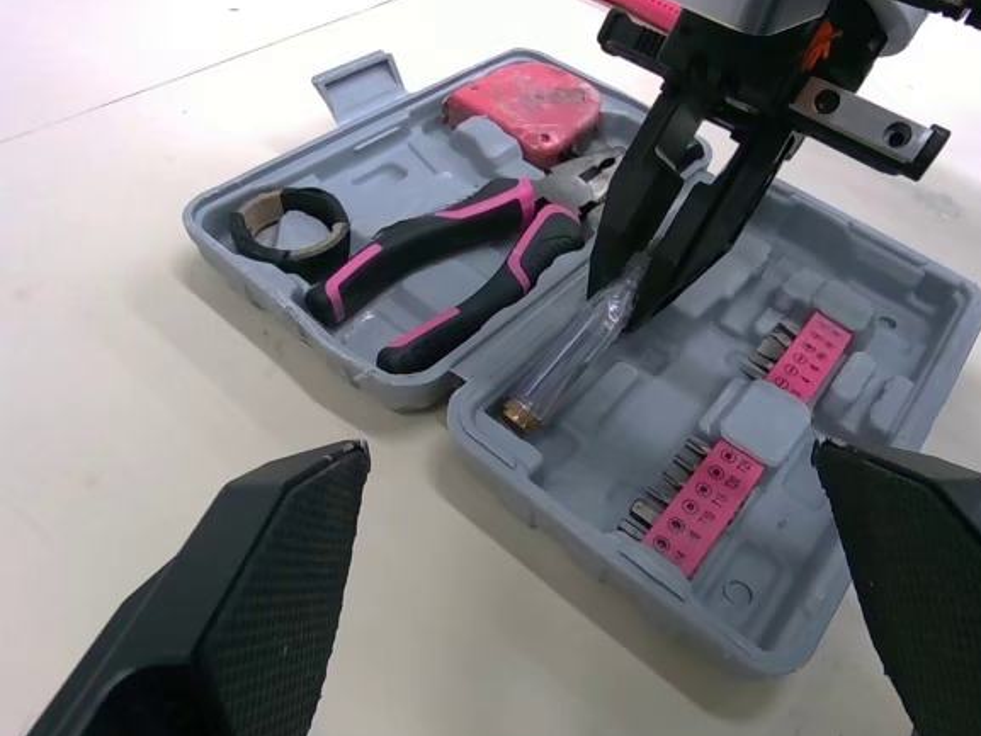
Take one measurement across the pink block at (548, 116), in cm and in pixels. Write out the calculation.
True span ≈ 5.9 cm
Edge pixels: (475, 81), (590, 137)
Span in the image = √((590 − 475)² + (137 − 81)²) = 128 px
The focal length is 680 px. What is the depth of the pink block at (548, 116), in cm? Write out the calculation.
Distance = focal length × true span ÷ span in the image = 680 × 5.9 ÷ 128 = 31.3 cm
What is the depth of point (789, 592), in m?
0.182
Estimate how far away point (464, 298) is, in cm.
24.0
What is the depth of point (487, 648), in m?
0.175
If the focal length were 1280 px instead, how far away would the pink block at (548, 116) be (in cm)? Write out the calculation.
Distance = focal length × true span ÷ span in the image = 1280 × 5.9 ÷ 128 = 59.0 cm
